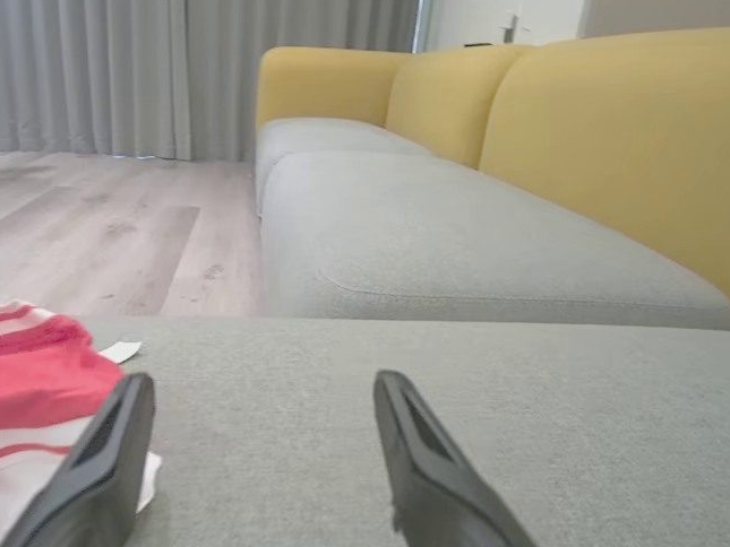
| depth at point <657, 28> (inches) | 63 |
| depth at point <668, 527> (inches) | 10 |
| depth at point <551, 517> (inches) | 10 |
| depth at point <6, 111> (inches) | 126 |
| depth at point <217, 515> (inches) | 9 |
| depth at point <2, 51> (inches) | 123 |
